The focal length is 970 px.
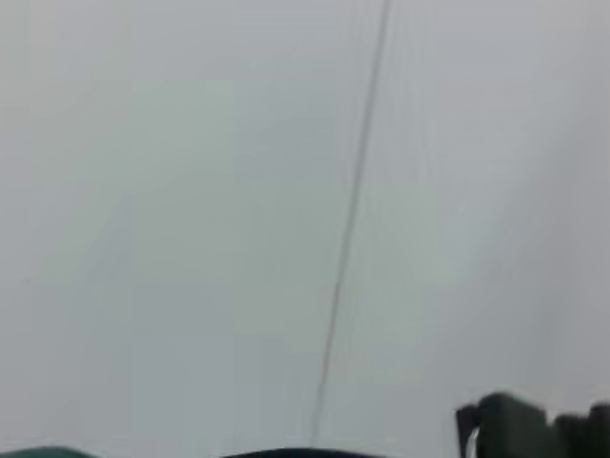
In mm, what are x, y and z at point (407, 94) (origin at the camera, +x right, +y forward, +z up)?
(79, 766, 104)

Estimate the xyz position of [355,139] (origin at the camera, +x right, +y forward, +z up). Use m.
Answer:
(0.036, 0.716, 0.066)

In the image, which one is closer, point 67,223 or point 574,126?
point 67,223

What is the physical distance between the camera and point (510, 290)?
2.868 feet

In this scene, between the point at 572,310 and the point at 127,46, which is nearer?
the point at 127,46

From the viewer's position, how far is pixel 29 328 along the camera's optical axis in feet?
1.664

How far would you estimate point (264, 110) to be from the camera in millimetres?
647

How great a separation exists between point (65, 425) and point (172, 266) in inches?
4.58

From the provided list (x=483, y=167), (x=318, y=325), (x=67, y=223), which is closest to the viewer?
(x=67, y=223)

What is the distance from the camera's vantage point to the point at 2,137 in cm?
50.0

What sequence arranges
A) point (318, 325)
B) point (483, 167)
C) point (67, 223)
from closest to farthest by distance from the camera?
1. point (67, 223)
2. point (318, 325)
3. point (483, 167)

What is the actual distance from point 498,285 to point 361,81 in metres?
0.242

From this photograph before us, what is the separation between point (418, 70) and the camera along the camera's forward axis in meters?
0.778

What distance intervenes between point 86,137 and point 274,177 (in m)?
0.152

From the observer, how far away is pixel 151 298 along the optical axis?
1.870 feet

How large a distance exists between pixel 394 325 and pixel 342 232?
0.308ft

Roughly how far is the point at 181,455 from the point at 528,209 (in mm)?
444

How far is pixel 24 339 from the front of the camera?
50.5 centimetres

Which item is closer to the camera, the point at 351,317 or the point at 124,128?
the point at 124,128

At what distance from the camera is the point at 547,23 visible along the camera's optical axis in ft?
3.045

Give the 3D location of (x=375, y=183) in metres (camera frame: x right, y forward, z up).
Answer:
(0.053, 0.734, 0.034)

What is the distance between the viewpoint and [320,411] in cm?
68.2

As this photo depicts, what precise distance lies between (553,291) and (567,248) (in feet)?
0.156
